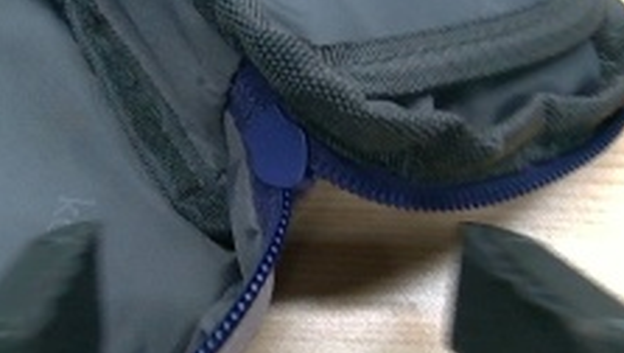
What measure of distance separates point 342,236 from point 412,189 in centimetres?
4.3

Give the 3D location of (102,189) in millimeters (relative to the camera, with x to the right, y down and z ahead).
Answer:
(-38, 2, 106)

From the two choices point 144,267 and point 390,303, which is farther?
point 390,303

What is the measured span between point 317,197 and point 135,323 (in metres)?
0.056

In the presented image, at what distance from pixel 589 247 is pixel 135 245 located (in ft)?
0.306

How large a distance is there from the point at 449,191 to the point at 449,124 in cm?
1.3

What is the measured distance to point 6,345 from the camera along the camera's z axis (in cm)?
6.0

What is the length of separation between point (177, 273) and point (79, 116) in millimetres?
40

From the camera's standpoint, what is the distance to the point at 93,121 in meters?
0.114

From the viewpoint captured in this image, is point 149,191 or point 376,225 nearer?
point 149,191

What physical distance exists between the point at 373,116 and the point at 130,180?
0.159ft

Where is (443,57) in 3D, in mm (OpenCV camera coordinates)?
(17, -16, 86)

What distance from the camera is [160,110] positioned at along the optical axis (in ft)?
0.352

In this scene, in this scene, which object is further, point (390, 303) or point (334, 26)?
point (390, 303)

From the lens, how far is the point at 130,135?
4.40 inches

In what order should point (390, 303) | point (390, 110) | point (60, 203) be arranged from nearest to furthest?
point (390, 110)
point (60, 203)
point (390, 303)

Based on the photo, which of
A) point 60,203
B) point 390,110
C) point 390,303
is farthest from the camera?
point 390,303

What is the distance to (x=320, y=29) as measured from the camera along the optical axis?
3.30 inches

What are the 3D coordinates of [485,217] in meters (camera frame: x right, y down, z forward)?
(0.034, 0.008, 0.128)

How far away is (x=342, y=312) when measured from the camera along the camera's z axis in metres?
0.125

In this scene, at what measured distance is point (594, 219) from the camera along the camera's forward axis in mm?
136

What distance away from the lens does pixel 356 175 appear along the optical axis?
9.0 centimetres

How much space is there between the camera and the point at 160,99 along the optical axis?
0.107m
